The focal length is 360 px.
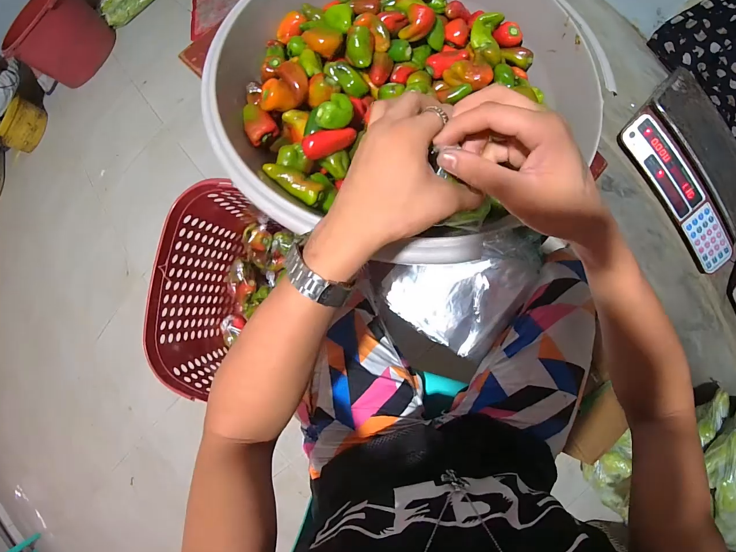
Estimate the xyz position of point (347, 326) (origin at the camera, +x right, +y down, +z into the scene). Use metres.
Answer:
(-0.029, 0.071, 0.495)

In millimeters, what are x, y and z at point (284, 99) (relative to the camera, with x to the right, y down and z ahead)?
(-114, -243, 436)

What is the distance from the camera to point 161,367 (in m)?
0.62

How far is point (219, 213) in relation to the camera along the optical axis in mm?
760

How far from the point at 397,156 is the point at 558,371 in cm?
38.3

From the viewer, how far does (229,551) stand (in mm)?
181

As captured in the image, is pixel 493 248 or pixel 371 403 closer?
pixel 371 403

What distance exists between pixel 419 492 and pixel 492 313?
0.32 metres

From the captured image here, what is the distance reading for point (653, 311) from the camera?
0.714 ft

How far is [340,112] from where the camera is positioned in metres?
0.42

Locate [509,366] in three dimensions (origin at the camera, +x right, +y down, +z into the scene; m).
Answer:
(0.210, 0.134, 0.486)

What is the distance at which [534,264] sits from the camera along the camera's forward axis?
20.37 inches

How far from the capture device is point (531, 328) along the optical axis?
0.49m

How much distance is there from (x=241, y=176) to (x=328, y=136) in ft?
0.40

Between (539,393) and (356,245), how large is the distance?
0.36m

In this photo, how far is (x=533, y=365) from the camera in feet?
1.50

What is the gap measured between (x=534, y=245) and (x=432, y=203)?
1.114 feet

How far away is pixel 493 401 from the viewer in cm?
47.1

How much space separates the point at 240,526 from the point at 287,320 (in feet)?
0.54
